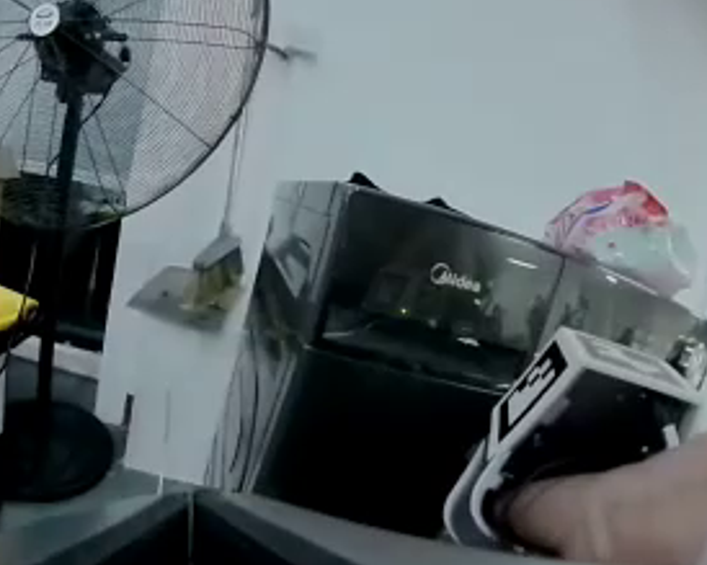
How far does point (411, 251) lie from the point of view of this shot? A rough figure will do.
329 millimetres

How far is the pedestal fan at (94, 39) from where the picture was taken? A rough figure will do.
567 millimetres

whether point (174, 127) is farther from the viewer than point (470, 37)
no

